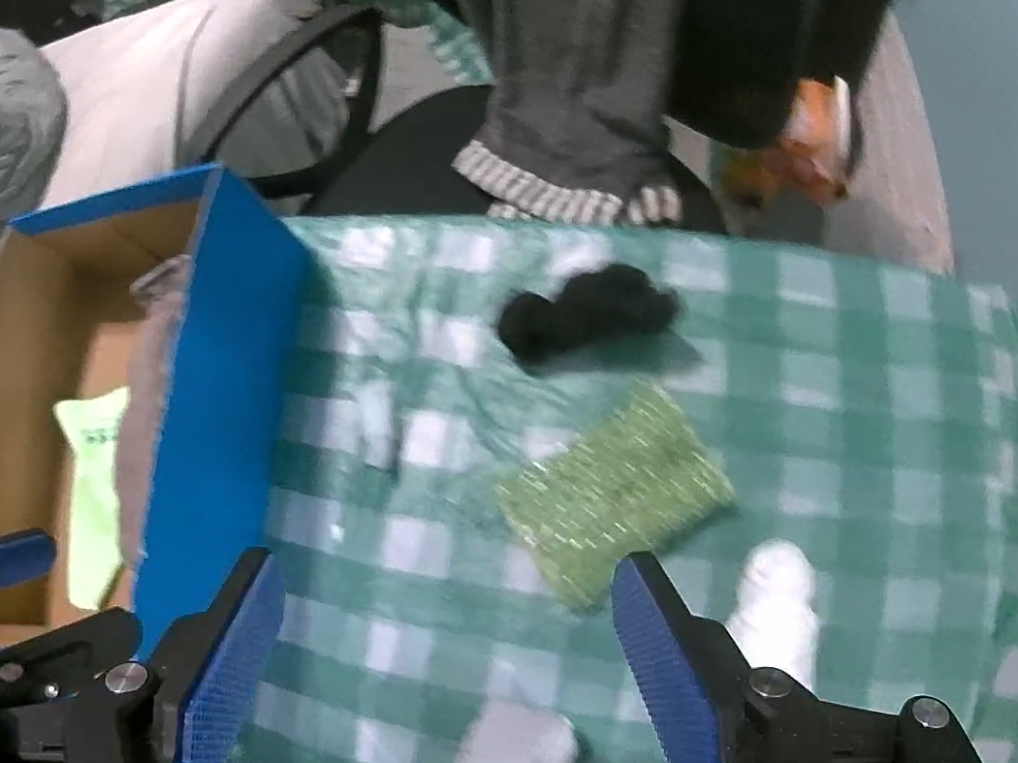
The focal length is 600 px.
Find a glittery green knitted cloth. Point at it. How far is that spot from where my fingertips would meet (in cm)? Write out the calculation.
Where the fingertips would meet: at (450, 575), depth ≈ 12.9 cm
Glittery green knitted cloth: at (634, 485), depth ≈ 28.4 cm
Forward = object depth - fingertip depth = 28.4 - 12.9 = 15.5 cm
Right of the fingertips ≈ 9.2 cm
Down from the fingertips ≈ 0.0 cm
Straight-line distance = √(forward² + right² + down²) = √(15.5² + 9.2² + 0.0²) = 18.0 cm
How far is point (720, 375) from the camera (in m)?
0.299
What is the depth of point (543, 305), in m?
0.305
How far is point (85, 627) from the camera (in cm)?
13.8
